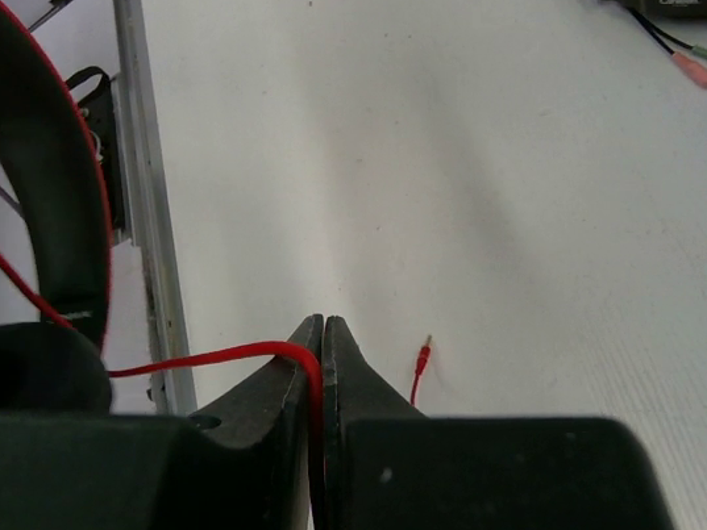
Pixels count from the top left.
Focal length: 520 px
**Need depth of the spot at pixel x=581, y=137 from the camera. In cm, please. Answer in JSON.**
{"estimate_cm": 37.1}

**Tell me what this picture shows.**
A dark gripper holds a red cable above a white surface, with a red plug lying ahead of it and part of a black, red-edged headband on the left.

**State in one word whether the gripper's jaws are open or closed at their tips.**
Closed

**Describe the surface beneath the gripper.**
It is a plain white, slightly speckled surface with a grey metal-looking edge on the left.

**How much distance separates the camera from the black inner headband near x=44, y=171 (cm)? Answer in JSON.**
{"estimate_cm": 22.1}

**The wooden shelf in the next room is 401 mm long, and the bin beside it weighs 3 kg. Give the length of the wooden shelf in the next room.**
The wooden shelf is 401 mm long.

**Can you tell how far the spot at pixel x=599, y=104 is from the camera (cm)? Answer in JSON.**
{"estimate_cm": 37.3}

